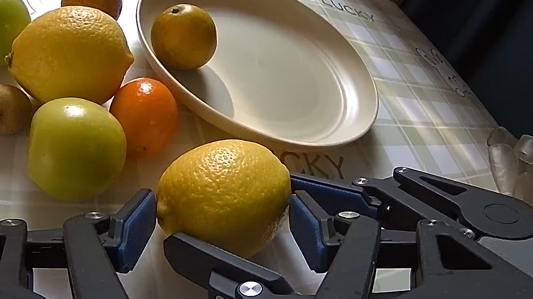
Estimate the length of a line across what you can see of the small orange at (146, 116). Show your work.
Physical size ≈ 3.8 cm
Edge pixels: (132, 80), (160, 150)
Size in the image = √((160 − 132)² + (150 − 80)²) = 75 px
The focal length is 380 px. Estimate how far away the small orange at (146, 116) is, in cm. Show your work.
Distance = focal length × physical size ÷ size in the image = 380 × 3.8 ÷ 75 = 19.3 cm
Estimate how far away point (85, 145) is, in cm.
14.9
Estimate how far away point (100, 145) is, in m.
0.153
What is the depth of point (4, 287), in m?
0.060
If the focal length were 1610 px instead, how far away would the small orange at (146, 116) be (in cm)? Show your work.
Distance = focal length × physical size ÷ size in the image = 1610 × 3.8 ÷ 75 = 81.6 cm
